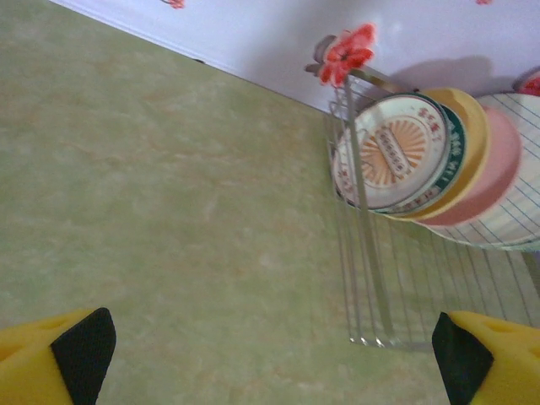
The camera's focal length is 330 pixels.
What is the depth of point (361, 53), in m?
0.51
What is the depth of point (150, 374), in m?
0.32
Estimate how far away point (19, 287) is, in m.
0.30
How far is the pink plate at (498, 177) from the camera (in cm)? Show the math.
Real size ≈ 15.8 cm
Edge pixels: (453, 224), (511, 122)
Size in the image = sqrt((511 - 453)^2 + (224 - 122)^2) = 117 px
Distance from the camera = focal length * real size / size in the image = 330 * 15.8 / 117 = 44.6 cm
